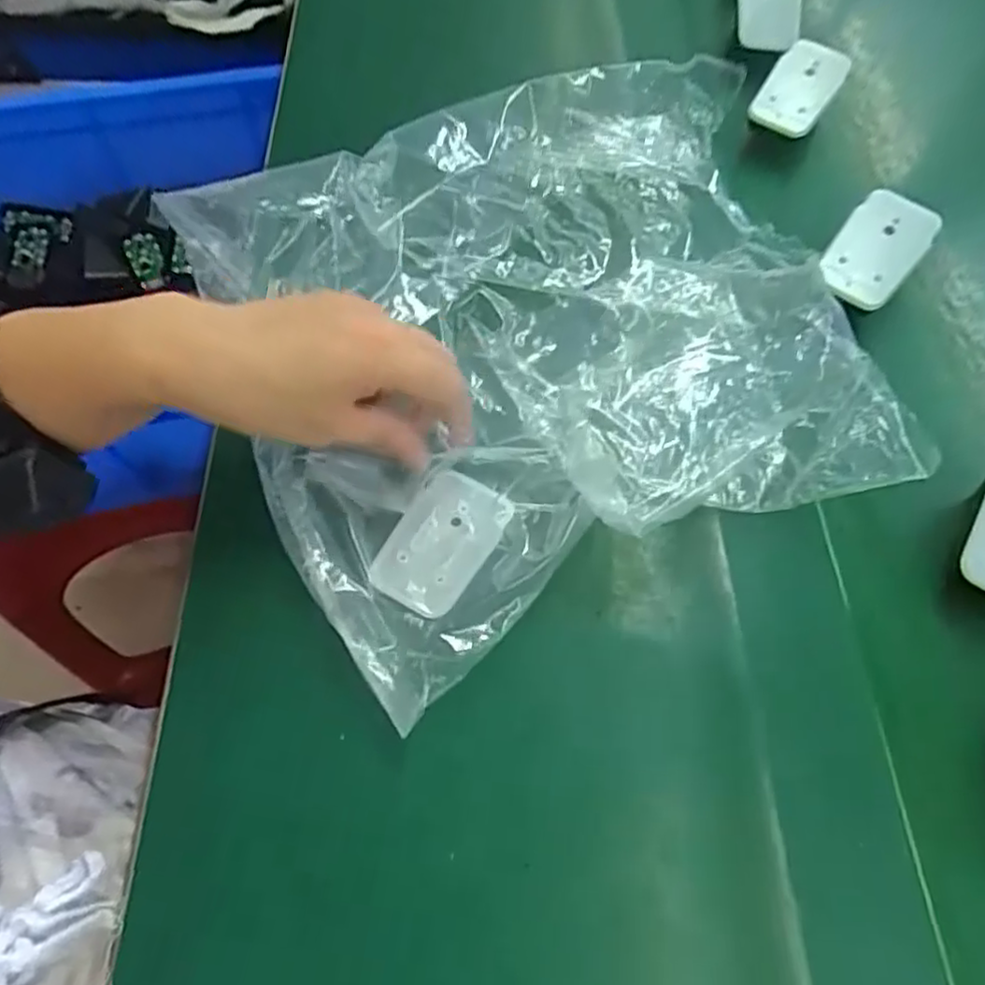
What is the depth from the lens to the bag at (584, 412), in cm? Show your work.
Opposite edges: (275, 525), (816, 255)
Physical size across the line of sight ≈ 29.6 cm
Apparent size = sqrt((816 - 275)^2 + (525 - 255)^2) = 605 px
Focal length ≈ 700 px
Distance = focal length * physical size / apparent size = 700 * 29.6 / 605 = 34.2 cm
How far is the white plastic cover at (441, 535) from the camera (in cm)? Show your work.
Opposite edges: (482, 483), (402, 605)
Physical size across the line of sight ≈ 6.6 cm
Apparent size = sqrt((482 - 402)^2 + (605 - 483)^2) = 146 px
Distance = focal length * physical size / apparent size = 700 * 6.6 / 146 = 31.6 cm
